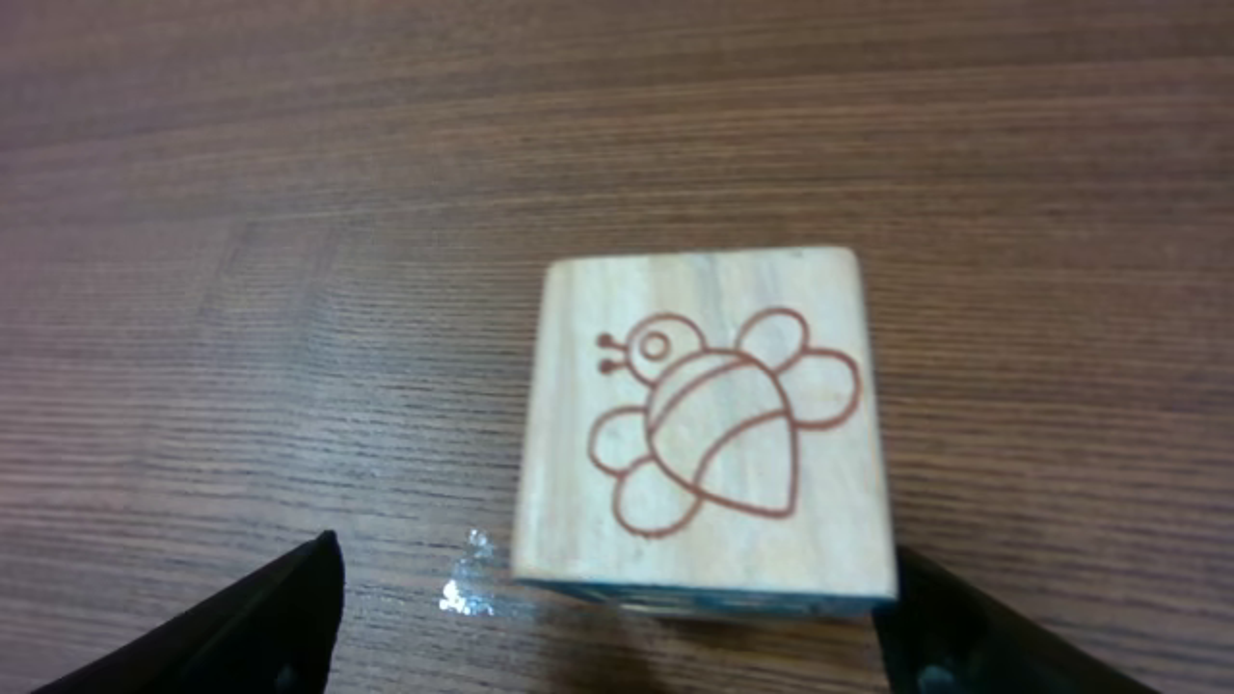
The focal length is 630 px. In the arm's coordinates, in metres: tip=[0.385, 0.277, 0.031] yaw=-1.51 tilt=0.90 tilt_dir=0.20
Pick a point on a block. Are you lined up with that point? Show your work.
Block: at (704, 511)
Going straight down, the gripper lands at: (609, 574)
Error right in the image ≈ 0.016 m
Error up in the image ≈ 0.000 m
Image right, in the arm's axes = (cos(yaw), sin(yaw)) = (cos(-1.51), sin(-1.51)) = (0.061, -0.998)
Image up, in the arm's axes = (-sin(yaw), cos(yaw)) = (0.998, 0.061)
Move = error right * image right + error up * image up = 0.016 * (0.061, -0.998) + 0.000 * (0.998, 0.061) = (0.001, -0.016) m
Target = tip + move = (0.385, 0.277) + (0.001, -0.016) = (0.386, 0.261) m
Length of the move = sqrt(0.001^2 + (-0.016)^2) = 0.016 m
Lined up (within 0.02 m)? 0.016 < 0.02, so yes
